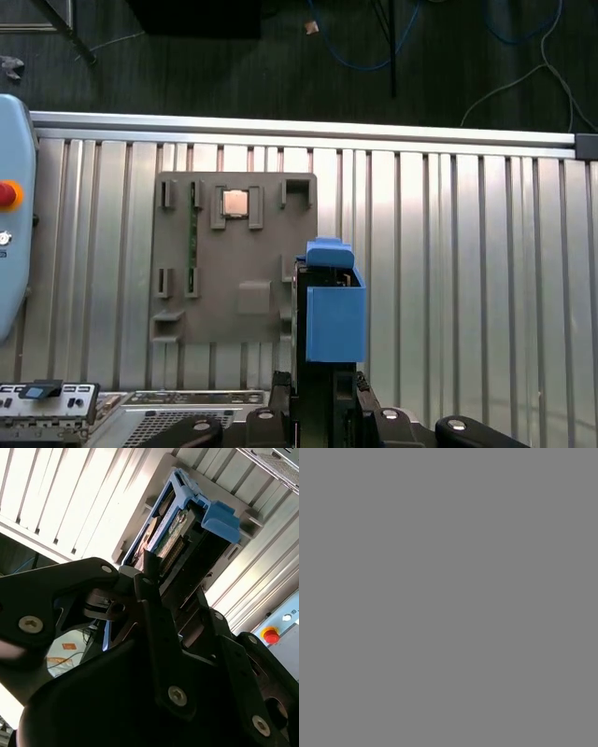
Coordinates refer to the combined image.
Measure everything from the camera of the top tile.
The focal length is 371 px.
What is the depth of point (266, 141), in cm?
48.8
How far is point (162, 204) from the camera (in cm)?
44.6
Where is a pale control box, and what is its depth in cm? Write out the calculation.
Pixel: (11, 262)
Opposite edges: (19, 99), (19, 309)
Apparent span = 309 - 99 = 210 px
Actual span ≈ 24.9 cm
Distance from the camera = focal length · actual span / apparent span = 371 · 24.9 / 210 = 44.0 cm
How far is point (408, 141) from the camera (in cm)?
50.7
